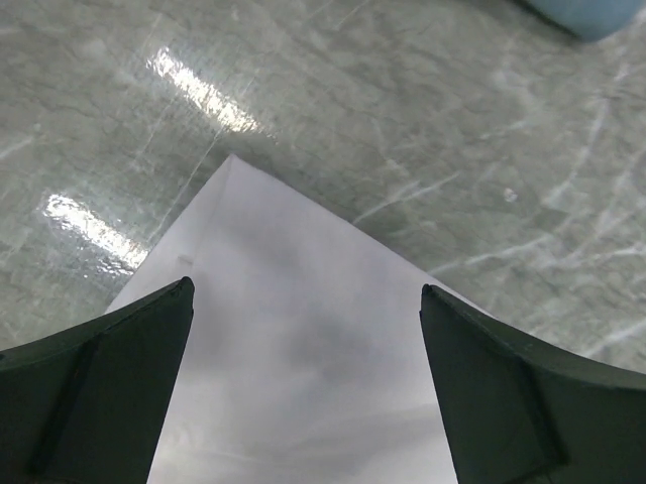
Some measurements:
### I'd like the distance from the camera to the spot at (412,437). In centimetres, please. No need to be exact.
I'd say 23 centimetres.

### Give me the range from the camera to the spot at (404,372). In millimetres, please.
219 millimetres.

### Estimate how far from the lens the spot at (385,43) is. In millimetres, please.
Looks like 179 millimetres.

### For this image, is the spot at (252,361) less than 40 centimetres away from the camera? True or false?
true

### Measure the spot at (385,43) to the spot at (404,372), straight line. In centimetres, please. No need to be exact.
I'd say 17 centimetres.

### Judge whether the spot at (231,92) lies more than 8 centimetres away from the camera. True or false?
true

